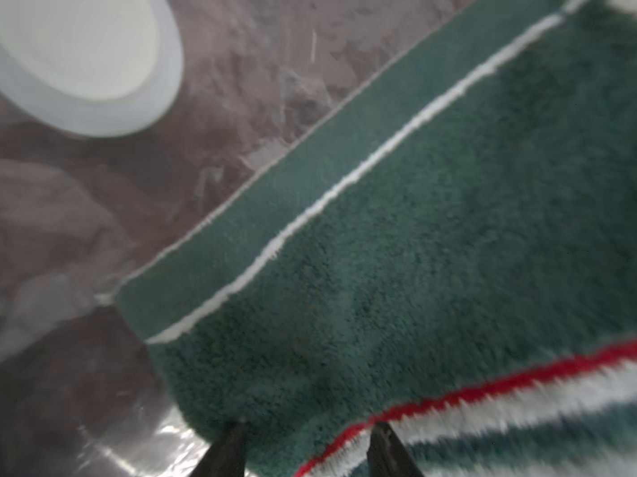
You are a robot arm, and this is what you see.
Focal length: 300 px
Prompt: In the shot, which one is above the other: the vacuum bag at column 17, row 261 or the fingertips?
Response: the vacuum bag at column 17, row 261

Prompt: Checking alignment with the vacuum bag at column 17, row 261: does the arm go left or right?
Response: left

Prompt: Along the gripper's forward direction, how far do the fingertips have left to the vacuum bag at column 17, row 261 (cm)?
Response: 2.1 centimetres

